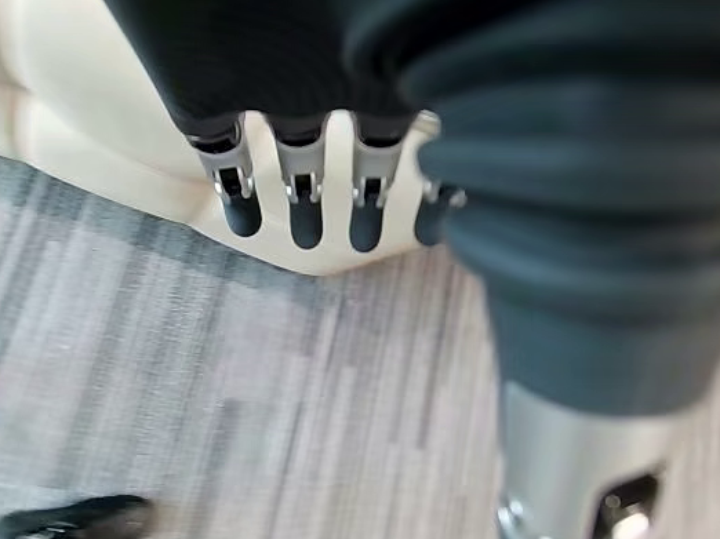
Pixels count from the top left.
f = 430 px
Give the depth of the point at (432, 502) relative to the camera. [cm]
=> approx. 84 cm
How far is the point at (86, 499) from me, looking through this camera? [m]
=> approx. 0.53 m
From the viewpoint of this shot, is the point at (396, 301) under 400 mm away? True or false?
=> false
